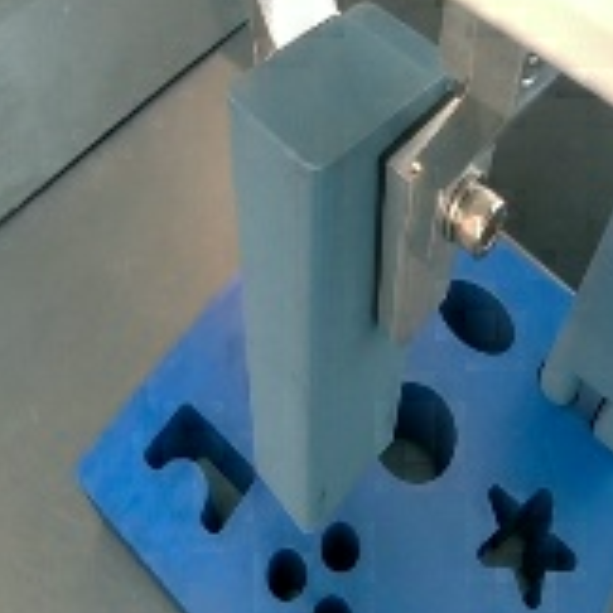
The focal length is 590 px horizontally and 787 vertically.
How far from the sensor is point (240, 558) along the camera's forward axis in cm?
26.7

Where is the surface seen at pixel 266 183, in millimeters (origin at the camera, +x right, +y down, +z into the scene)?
(-8, -18, 117)

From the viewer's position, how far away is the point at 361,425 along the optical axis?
16.5 centimetres

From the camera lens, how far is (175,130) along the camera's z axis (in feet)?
1.52

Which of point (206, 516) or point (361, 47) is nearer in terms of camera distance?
point (361, 47)

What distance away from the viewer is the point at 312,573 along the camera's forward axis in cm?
26.3

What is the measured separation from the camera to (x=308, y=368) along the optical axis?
0.446 ft

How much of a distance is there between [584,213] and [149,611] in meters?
0.32

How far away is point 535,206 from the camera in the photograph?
0.40 m

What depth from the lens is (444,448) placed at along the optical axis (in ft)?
1.03

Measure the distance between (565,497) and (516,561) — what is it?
46 millimetres

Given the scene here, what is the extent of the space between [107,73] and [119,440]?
0.25 m

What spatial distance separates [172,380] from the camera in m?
0.31

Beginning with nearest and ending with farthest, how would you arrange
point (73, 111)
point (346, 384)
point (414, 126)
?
point (414, 126) → point (346, 384) → point (73, 111)

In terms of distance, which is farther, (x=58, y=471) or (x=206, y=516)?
(x=58, y=471)

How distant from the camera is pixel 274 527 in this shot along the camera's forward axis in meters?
0.27

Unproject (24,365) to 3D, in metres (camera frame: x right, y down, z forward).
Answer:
(-0.176, 0.028, 0.375)

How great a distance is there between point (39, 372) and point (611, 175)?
36.4 cm

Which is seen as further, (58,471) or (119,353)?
(119,353)

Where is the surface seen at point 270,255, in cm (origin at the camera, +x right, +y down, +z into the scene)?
(-0.7, -0.8, 12.7)

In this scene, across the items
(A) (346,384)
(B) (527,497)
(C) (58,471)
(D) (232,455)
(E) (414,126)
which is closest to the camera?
(E) (414,126)

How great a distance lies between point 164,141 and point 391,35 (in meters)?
0.36

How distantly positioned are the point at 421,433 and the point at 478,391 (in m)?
0.04
